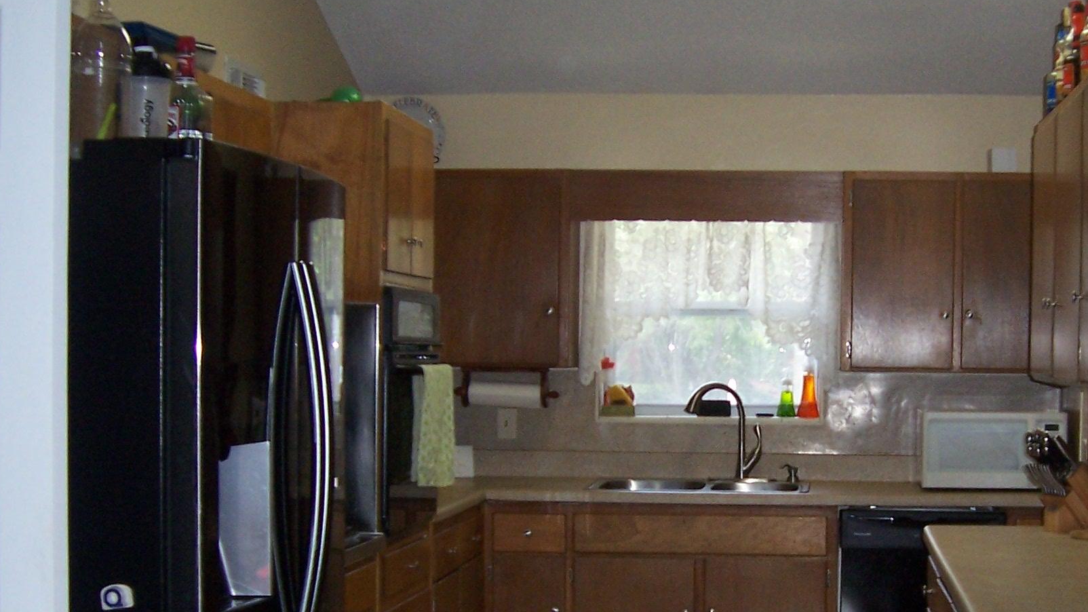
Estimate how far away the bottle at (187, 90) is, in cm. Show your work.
Endpoints: (190, 35), (186, 138)
True size ≈ 18.8 cm
Size in the image = √((190 − 186)² + (138 − 35)²) = 103 px
Focal length ≈ 1800 px
Depth = focal length × true size / size in the image = 1800 × 18.8 / 103 = 328.5 cm
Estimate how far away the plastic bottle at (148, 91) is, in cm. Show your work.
Endpoints: (145, 45), (145, 137)
True size ≈ 16.5 cm
Size in the image = 137 − 45 = 92 px
Depth = focal length × true size / size in the image = 1800 × 16.5 / 92 = 322.8 cm
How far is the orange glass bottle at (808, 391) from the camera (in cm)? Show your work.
Endpoints: (808, 370), (808, 418)
True size ≈ 19.6 cm
Size in the image = 418 − 370 = 48 px
Depth = focal length × true size / size in the image = 1800 × 19.6 / 48 = 735.0 cm
